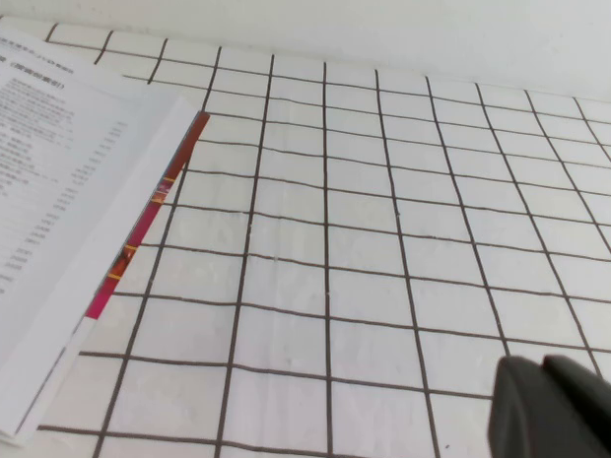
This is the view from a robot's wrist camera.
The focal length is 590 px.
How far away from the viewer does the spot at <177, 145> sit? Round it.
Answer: 17 in.
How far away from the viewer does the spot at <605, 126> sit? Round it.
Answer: 23 in.
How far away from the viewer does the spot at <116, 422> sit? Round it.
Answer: 10 in.
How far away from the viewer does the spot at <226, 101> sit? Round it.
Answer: 20 in.
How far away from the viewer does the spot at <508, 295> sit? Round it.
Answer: 14 in.
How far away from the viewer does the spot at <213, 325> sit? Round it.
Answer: 12 in.
